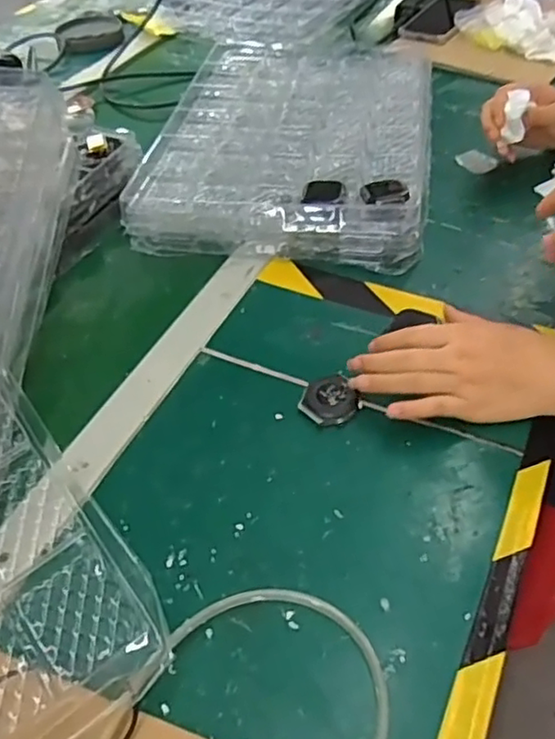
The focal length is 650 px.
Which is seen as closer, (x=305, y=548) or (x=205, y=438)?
(x=305, y=548)

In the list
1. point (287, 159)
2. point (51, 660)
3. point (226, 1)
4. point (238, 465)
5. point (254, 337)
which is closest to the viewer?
point (51, 660)

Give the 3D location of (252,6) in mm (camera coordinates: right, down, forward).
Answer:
(-43, -630, 1108)

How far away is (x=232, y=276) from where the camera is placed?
64.8 cm

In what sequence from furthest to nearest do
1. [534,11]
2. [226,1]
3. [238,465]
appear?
[226,1]
[534,11]
[238,465]

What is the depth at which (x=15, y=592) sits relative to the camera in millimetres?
375

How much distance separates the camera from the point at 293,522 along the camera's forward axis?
461 mm

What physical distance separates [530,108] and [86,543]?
24.55 inches

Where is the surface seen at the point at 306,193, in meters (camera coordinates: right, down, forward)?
(0.029, -0.175, 0.640)

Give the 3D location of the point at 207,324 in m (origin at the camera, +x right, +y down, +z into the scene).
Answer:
(-0.065, -0.042, 0.601)

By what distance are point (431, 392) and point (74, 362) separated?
39.9 centimetres

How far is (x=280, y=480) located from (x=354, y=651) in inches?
5.16

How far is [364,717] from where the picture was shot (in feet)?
1.23

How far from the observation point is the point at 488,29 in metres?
0.97

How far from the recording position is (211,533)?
0.46 meters

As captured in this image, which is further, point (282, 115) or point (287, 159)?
point (282, 115)

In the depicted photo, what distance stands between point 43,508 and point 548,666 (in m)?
0.98

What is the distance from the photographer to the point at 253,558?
1.458 feet

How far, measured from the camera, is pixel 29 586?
37.8 cm

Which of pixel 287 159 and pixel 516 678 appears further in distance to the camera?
pixel 516 678

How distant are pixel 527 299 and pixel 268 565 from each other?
347 mm

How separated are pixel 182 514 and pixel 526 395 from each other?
10.65 inches

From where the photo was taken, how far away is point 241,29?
1033mm
